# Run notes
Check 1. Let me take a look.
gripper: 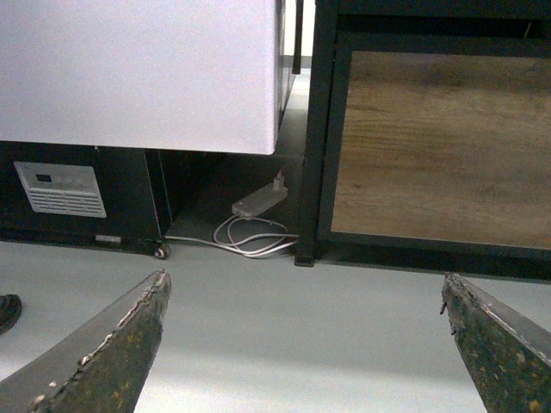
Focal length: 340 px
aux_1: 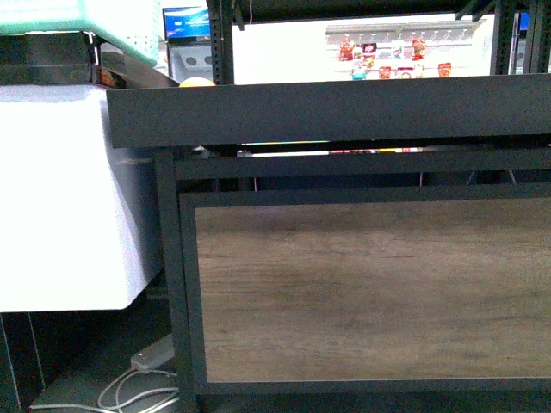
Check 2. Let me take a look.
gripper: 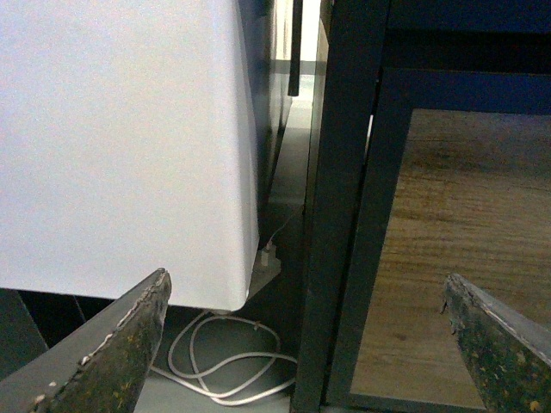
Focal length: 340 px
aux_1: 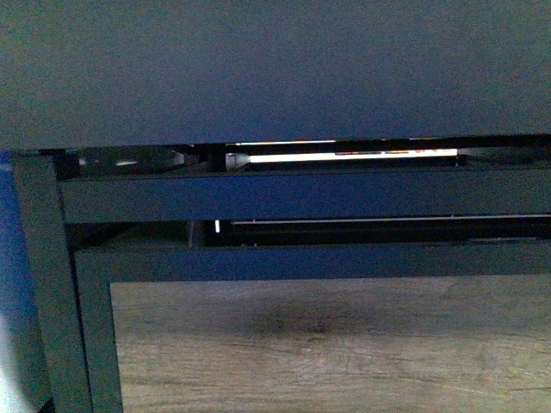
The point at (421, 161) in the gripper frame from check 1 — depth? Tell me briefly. Approximately 0.738 metres.
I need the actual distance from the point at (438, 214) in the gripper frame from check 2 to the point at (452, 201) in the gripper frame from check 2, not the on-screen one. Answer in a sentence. The distance is about 0.019 metres.
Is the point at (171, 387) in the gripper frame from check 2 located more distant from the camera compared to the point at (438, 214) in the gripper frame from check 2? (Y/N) Y.
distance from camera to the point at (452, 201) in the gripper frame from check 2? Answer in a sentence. Its depth is about 0.343 metres.
